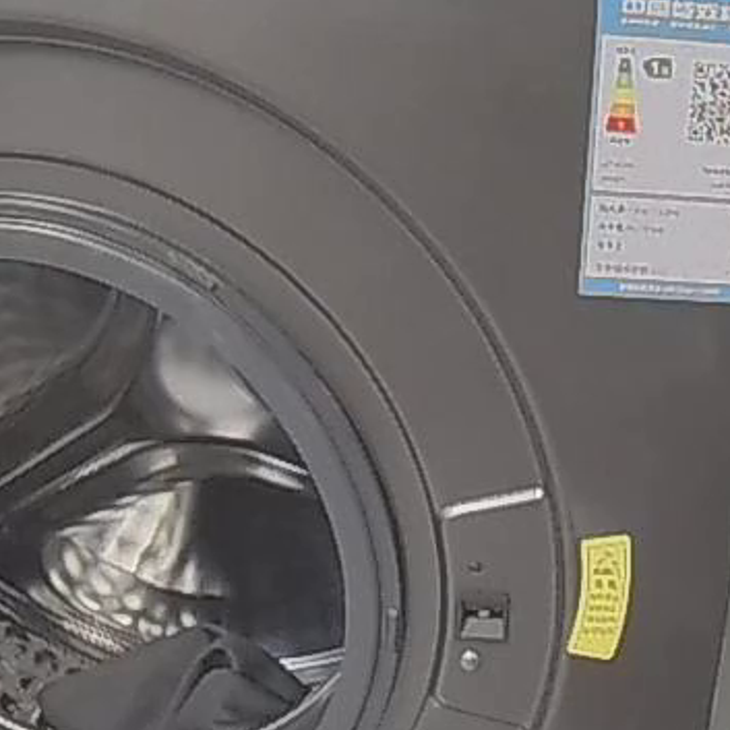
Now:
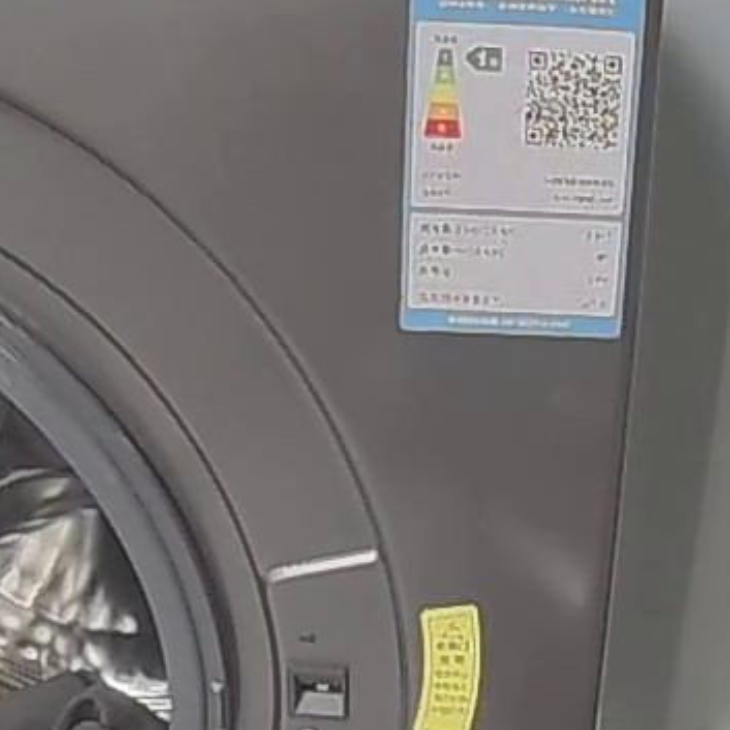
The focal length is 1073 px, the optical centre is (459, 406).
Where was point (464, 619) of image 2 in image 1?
[618, 548]
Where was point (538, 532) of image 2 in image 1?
[683, 474]
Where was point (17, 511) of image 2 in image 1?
[119, 486]
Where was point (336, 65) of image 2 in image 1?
[531, 68]
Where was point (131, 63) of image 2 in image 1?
[351, 61]
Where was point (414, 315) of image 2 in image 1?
[589, 282]
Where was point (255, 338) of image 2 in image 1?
[447, 301]
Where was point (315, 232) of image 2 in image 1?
[507, 210]
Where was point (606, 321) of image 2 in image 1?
out of view
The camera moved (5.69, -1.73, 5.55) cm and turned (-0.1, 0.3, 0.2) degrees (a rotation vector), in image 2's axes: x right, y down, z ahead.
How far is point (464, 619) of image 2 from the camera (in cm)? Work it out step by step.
Match in image 1: (618, 548)
Lens distortion: small
With the camera's turn undone = (618, 548) rotated by (0.1, -0.3, -0.2) degrees = (613, 545)
Shift in x = 613 - 464 = 149 px
Pixels from centre = 613 - 459 = 154 px
Depth = (focal length * move right - pixels from centre * move ahead) / shift = (1073 * 5.69 - 154 * 5.55) / 149 = (6105.37 - 854.7) / 149 = 5250.67 / 149 = 35.2 cm
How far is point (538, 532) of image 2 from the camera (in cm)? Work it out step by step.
Match in image 1: (683, 474)
Lens distortion: small
With the camera's turn undone = (683, 474) rotated by (0.1, -0.3, -0.2) degrees = (677, 471)
Shift in x = 677 - 538 = 139 px
Pixels from centre = 677 - 459 = 218 px
Depth = (focal length * move right - pixels from centre * move ahead) / shift = (1073 * 5.69 - 218 * 5.55) / 139 = (6105.37 - 1209.9) / 139 = 4895.47 / 139 = 35.2 cm
